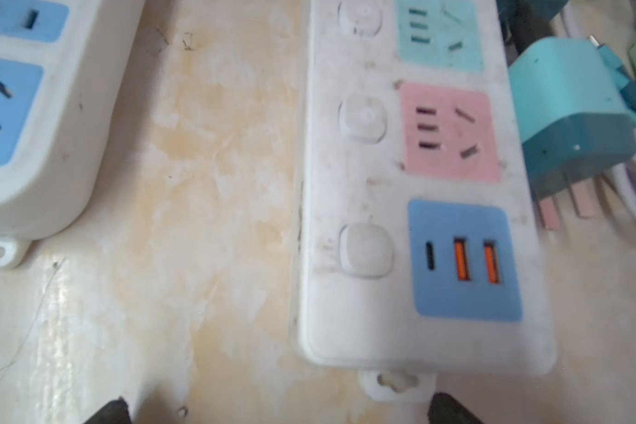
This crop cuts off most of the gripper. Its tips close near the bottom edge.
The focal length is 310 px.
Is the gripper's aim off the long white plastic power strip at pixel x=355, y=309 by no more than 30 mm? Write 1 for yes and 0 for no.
0
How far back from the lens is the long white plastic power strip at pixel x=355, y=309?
83 mm
